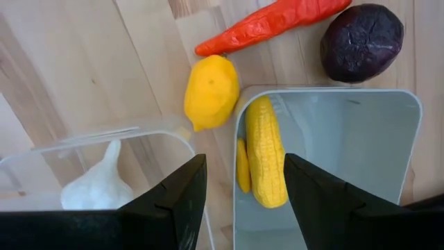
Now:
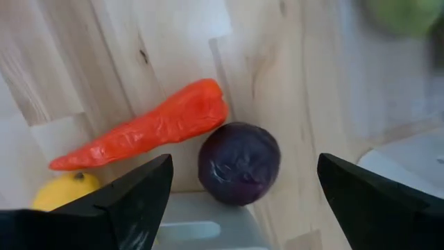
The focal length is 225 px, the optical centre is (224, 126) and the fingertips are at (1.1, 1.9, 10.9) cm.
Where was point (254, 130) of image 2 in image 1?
[382, 6]
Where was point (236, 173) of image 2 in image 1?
[372, 37]
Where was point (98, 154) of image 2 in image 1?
[252, 30]
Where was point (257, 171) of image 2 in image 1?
[392, 33]
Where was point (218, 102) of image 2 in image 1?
out of view
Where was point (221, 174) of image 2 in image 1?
[356, 41]
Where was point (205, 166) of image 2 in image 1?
[338, 38]
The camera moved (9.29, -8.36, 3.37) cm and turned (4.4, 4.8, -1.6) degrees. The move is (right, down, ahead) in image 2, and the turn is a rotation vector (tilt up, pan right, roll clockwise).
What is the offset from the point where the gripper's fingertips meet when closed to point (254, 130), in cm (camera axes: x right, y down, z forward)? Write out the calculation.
In image 1: (382, 6)
Lens distortion: small
With the camera's turn undone = (382, 6) rotated by (-4.4, -4.8, 1.6) degrees = (353, 37)
Disparity in x = 353 − 254 = 99 px
Pixels from centre = 353 − 224 = 129 px
Depth = (focal length × move right − pixels from centre × move ahead) ÷ disparity = (225 × 9.29 − 129 × 3.37) ÷ 99 = (2090.25 − 434.73) ÷ 99 = 1655.52 ÷ 99 = 16.7 cm
Right of the camera = (x − centre x) × depth ÷ focal length = (254 − 224) × 16.7 ÷ 225 = 2.2 cm
Down from the camera = (y − centre y) × depth ÷ focal length = (130 − 126) × 16.7 ÷ 225 = 0.3 cm
From the fingertips = (right, down, depth) − fingertips = (2.2, 0.3, 16.7) − (1.1, 1.9, 10.9) = (1.1, -1.6, 5.8) cm
Between the fingers? no
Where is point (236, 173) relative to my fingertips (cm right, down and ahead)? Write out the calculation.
In image 1: (372, 37)
Lens distortion: small
With the camera's turn undone = (372, 37) rotated by (-4.4, -4.8, 1.6) degrees = (345, 64)
Disparity in x = 345 − 236 = 109 px
Pixels from centre = 345 − 224 = 121 px
Depth = (focal length × move right − pixels from centre × move ahead) ÷ disparity = (225 × 9.29 − 121 × 3.37) ÷ 109 = (2090.25 − 407.77) ÷ 109 = 1682.48 ÷ 109 = 15.4 cm
Right of the camera = (x − centre x) × depth ÷ focal length = (236 − 224) × 15.4 ÷ 225 = 0.8 cm
Down from the camera = (y − centre y) × depth ÷ focal length = (173 − 126) × 15.4 ÷ 225 = 3.2 cm
From the fingertips = (right, down, depth) − fingertips = (0.8, 3.2, 15.4) − (1.1, 1.9, 10.9) = (-0.3, 1.3, 4.5) cm
Between the fingers? no
